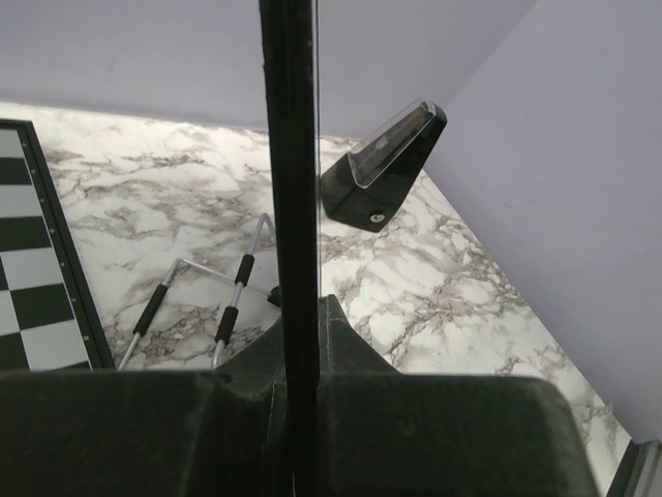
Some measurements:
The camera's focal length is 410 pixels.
Camera distance of pixel (119, 191)? Roughly is fine.
Answer:
438 mm
Of the two, pixel (284, 371) and pixel (640, 206), which is closest to the camera?
Answer:
pixel (284, 371)
What distance is pixel (341, 26) from the camera at? Roughly is fine.
Answer:
579 mm
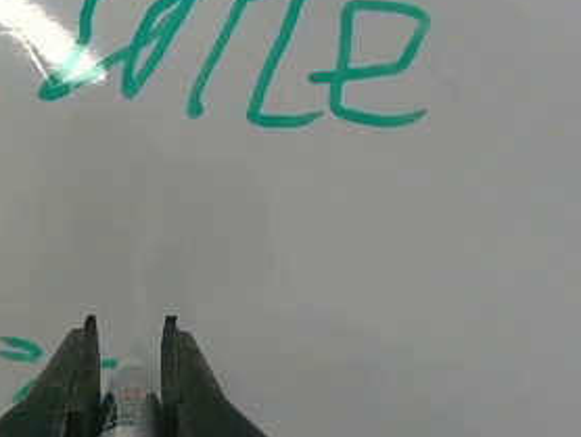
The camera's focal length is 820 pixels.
Camera distance of pixel (345, 185)? Roughly is fine.
Answer:
194 mm
What distance is pixel (170, 174) from the camera at? Roughly is fine.
Answer:
188 mm
